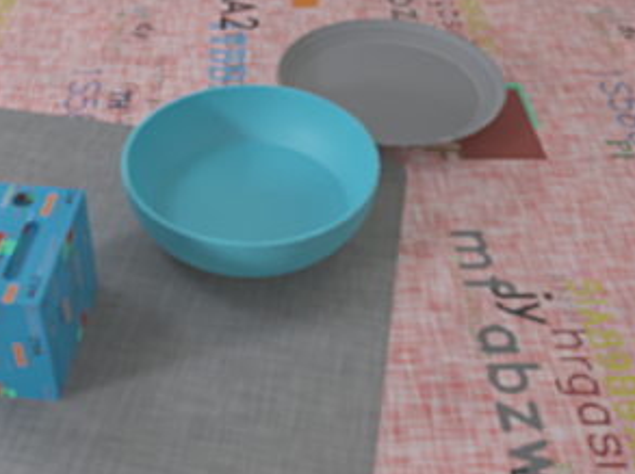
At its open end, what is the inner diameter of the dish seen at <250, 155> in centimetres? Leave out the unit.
14.4
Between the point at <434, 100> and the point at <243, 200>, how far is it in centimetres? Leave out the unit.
17.6
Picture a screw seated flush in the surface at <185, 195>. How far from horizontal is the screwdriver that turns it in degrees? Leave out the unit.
90
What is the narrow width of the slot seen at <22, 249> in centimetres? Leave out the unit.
0.8
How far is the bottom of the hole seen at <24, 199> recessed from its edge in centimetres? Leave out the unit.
0.7
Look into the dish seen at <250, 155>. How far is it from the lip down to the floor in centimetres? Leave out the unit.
3.7
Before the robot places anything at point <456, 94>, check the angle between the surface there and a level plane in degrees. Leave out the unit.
0
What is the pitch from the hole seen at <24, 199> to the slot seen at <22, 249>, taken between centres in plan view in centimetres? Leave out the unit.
3.6
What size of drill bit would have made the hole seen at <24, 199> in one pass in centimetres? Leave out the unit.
1.2
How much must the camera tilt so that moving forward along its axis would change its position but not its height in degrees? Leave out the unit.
44
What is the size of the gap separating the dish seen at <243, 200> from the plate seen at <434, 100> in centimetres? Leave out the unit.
0.9
